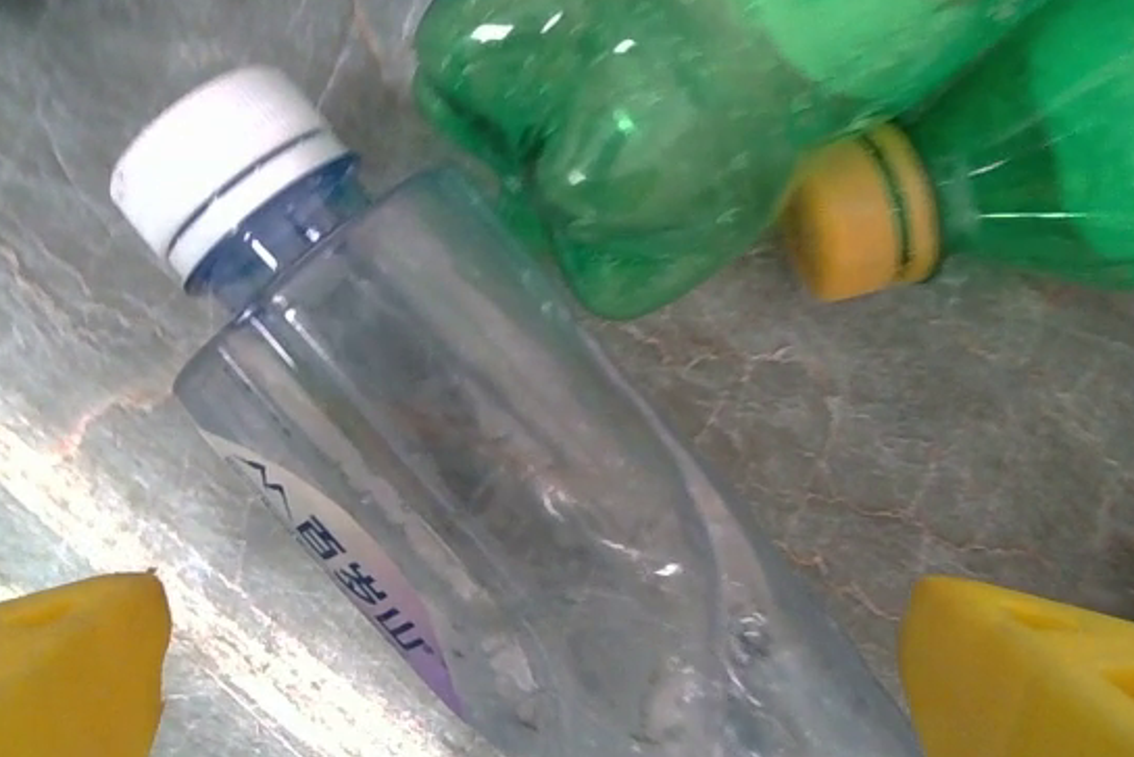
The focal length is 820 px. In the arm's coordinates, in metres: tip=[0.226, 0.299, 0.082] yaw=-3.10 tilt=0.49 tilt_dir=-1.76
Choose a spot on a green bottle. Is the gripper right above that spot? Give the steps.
Green bottle: pixel (736, 23)
Going straight down, the gripper lands at: (525, 576)
Offset right in the image ≈ 0.028 m
Offset up in the image ≈ 0.073 m
Image right, in the arm's axes = (cos(yaw), sin(yaw)) = (cos(-3.10), sin(-3.10)) = (-0.999, -0.042)
Image up, in the arm's axes = (-sin(yaw), cos(yaw)) = (0.042, -0.999)
Move = offset right * image right + offset up * image up = 0.028 * (-0.999, -0.042) + 0.073 * (0.042, -0.999) = (-0.025, -0.074) m
Goal = tip + move = (0.226, 0.299) + (-0.025, -0.074) = (0.201, 0.225) m
Length of the move = sqrt((-0.025)^2 + (-0.074)^2) = 0.078 m
Lined up (within 0.02 m)? 0.078 >= 0.02, so no
